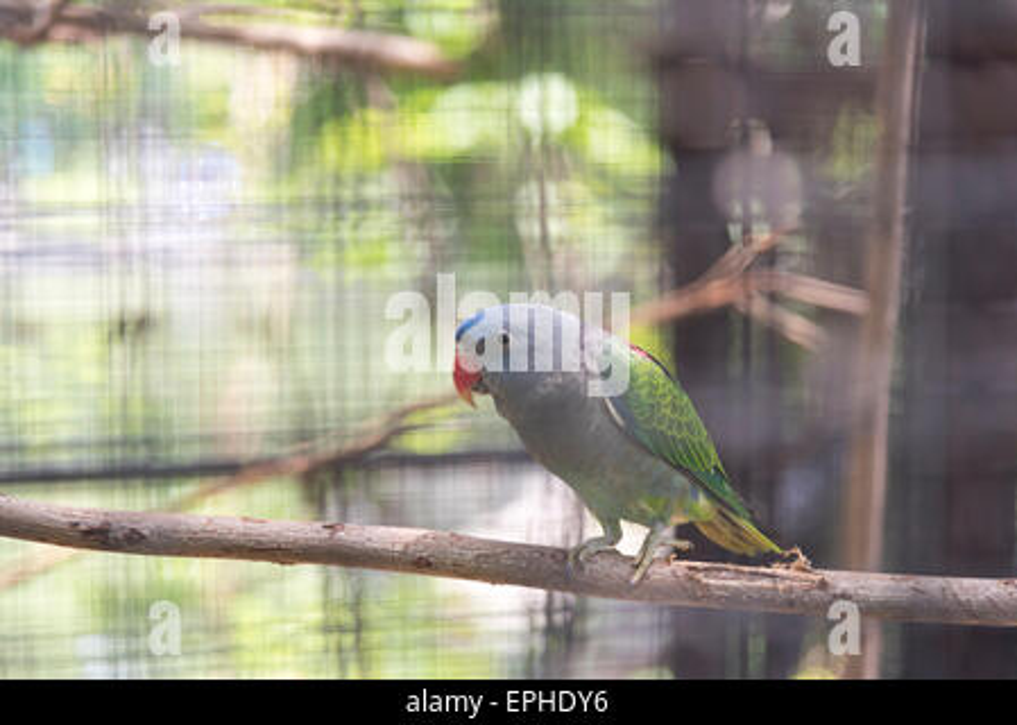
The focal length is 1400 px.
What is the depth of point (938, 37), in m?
1.09
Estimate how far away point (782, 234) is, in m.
1.14
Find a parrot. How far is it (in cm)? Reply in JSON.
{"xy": [603, 429], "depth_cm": 82.5}
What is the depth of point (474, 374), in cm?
78.5
